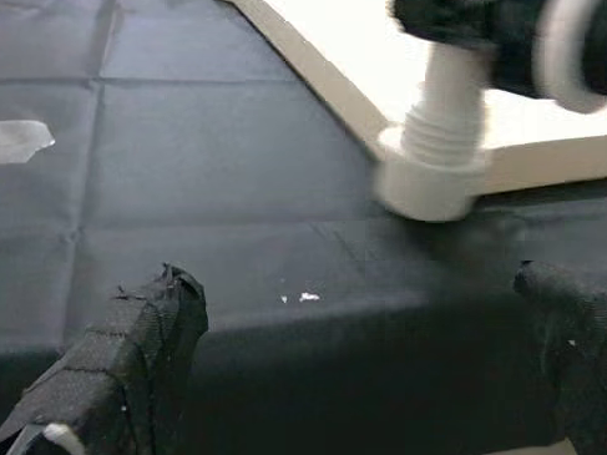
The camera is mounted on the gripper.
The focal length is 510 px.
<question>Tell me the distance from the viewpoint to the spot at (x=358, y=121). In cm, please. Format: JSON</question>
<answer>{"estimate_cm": 35.8}</answer>
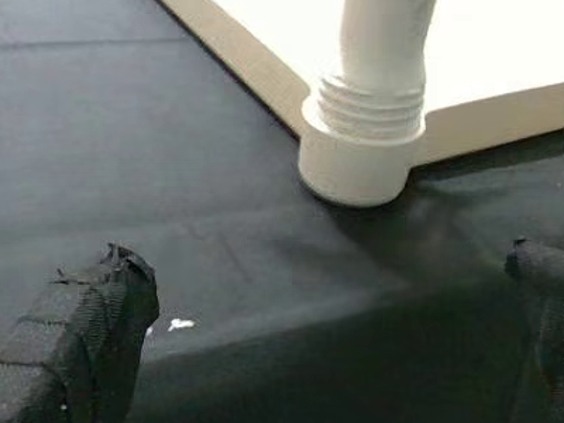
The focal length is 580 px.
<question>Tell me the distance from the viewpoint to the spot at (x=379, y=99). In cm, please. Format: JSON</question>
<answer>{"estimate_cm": 21.7}</answer>
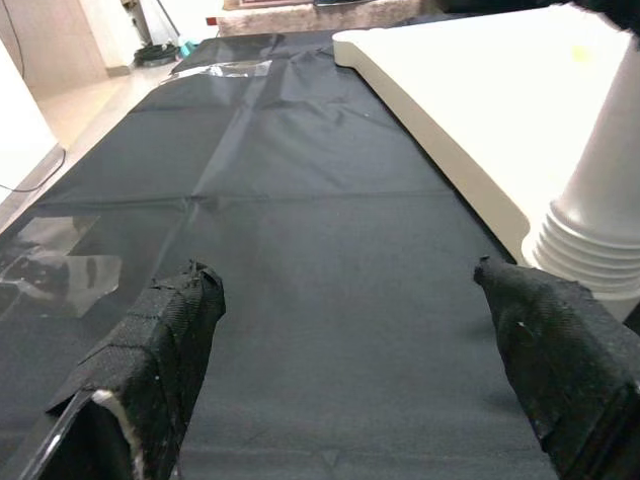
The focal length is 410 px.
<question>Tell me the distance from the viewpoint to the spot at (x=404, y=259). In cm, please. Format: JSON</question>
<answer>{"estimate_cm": 26.7}</answer>
